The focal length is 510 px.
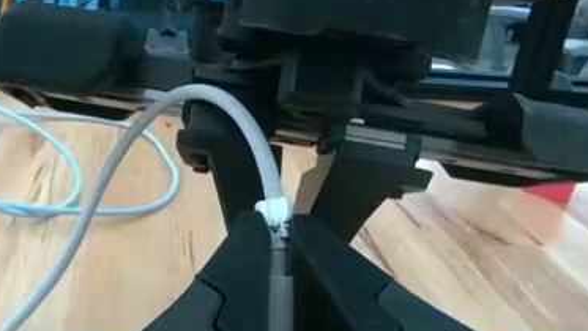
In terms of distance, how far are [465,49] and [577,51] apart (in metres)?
1.300

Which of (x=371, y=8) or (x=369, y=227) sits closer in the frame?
(x=371, y=8)

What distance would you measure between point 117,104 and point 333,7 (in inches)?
3.30

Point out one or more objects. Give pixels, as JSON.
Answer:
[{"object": "white cable", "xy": [200, 95]}]

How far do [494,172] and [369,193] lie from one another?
0.143ft

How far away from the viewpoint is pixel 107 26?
0.421ft

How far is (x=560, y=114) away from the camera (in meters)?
0.149

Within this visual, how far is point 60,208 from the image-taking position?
272 millimetres

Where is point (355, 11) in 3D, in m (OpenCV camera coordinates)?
(0.012, -0.032, 0.106)

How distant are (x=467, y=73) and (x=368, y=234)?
1.315 feet

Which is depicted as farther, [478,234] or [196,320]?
[478,234]

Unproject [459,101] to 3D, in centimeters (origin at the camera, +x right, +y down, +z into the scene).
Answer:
(18.4, -7.3, 60.0)

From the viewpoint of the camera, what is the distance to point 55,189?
0.970 feet

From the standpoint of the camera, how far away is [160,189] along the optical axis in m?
0.315

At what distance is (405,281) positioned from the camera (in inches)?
10.41

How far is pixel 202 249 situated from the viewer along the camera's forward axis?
0.263 m

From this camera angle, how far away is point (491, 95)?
60.8cm

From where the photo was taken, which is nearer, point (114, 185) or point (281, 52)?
point (281, 52)
